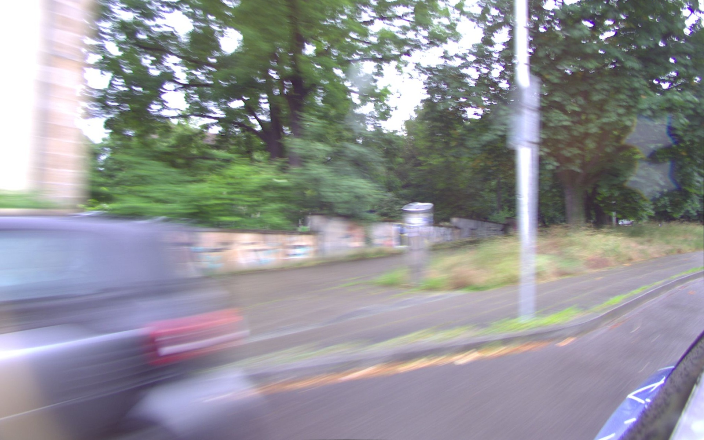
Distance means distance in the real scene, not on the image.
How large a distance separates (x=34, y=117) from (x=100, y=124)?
569 inches

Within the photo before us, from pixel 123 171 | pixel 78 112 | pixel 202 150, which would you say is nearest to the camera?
pixel 78 112

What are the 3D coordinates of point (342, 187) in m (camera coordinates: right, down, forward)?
(-0.16, -0.85, 11.50)

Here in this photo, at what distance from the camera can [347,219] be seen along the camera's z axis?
13114 mm

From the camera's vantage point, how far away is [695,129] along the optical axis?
53.7 ft

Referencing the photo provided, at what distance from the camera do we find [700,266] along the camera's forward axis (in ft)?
32.6

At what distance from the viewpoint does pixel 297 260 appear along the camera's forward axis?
36.4 feet

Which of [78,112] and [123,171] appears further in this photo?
[123,171]

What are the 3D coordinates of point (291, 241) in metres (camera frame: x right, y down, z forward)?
(-1.67, 0.74, 10.92)

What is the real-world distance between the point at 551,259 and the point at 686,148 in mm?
16920

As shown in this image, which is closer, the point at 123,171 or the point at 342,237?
the point at 123,171

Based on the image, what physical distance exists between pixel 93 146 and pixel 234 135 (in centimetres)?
3364

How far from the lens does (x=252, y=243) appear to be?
32.0 ft

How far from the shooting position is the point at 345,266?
35.5ft

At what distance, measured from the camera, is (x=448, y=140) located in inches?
956

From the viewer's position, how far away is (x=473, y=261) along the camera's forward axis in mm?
8516

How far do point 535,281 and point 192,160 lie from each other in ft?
74.2

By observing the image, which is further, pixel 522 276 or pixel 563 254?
pixel 563 254

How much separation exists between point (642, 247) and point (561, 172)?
662 centimetres

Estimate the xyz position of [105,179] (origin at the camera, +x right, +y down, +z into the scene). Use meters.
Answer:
(-6.30, -0.92, 9.49)

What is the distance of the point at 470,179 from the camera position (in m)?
28.1

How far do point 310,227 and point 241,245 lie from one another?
298 cm

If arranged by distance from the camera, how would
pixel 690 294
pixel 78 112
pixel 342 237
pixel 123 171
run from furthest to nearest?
pixel 342 237
pixel 123 171
pixel 78 112
pixel 690 294
